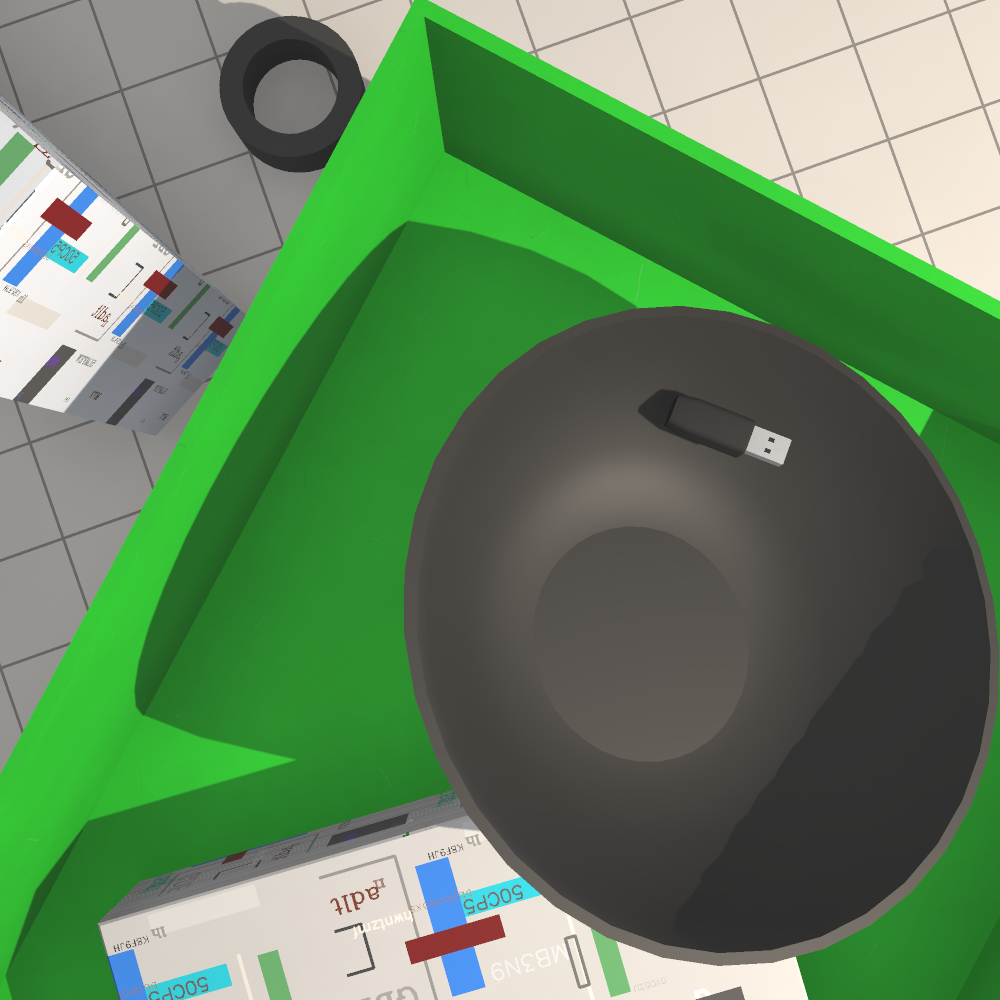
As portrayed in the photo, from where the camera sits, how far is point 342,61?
0.421m

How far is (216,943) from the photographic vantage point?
385mm

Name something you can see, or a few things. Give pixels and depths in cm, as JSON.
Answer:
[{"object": "plug", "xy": [724, 430], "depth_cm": 37.0}]

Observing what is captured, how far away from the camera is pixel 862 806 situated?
0.363 m

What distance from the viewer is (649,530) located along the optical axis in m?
0.392

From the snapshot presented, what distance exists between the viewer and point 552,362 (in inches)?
13.61

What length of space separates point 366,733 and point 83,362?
0.551ft

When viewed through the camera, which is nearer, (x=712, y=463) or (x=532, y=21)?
(x=712, y=463)

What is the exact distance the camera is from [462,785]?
30.2 cm

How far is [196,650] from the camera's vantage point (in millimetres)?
433

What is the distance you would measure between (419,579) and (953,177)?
251 millimetres

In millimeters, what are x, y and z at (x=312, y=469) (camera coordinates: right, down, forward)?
(-65, -11, 435)

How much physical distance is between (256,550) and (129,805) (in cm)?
9.8

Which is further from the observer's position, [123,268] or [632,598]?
[632,598]

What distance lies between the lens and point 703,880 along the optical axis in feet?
1.144

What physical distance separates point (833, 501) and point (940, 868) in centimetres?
14.1

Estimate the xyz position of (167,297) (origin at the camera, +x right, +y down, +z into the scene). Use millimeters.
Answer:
(-91, -56, 345)

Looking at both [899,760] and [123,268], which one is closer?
[123,268]
